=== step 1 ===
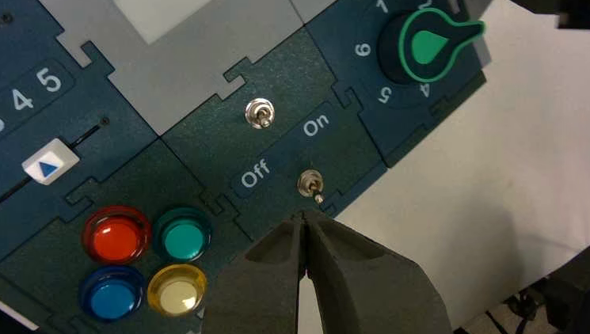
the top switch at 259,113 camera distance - 19.0 cm
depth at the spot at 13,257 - 16.0 cm
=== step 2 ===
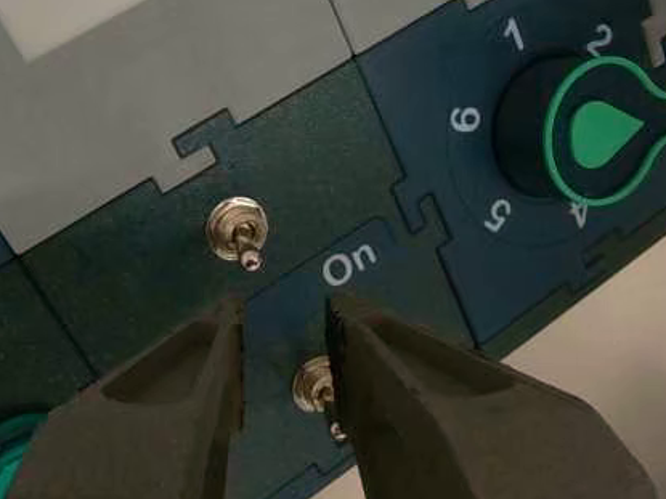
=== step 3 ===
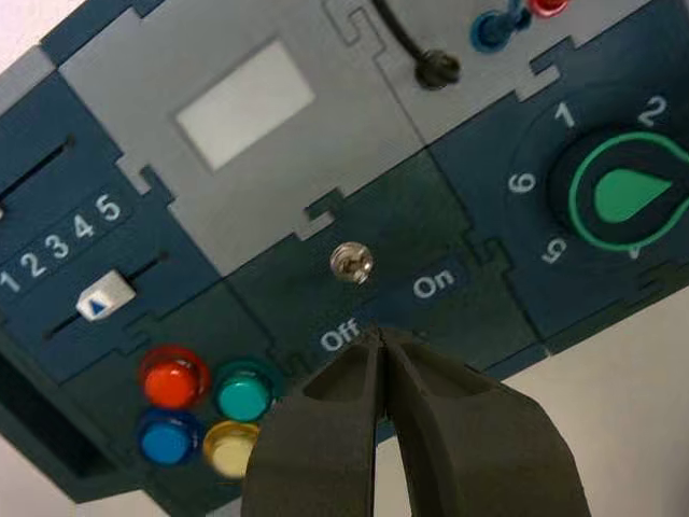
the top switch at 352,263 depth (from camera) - 19.6 cm
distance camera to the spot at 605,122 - 17.4 cm
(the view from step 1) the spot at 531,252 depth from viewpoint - 45.9 cm
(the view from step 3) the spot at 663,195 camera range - 16.5 cm
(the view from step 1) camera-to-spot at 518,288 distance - 46.5 cm
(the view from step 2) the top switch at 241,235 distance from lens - 18.3 cm
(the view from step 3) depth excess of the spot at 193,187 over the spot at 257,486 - 12.0 cm
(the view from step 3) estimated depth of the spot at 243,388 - 20.9 cm
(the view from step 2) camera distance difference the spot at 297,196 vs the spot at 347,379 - 6.3 cm
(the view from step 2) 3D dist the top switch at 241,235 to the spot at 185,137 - 3.0 cm
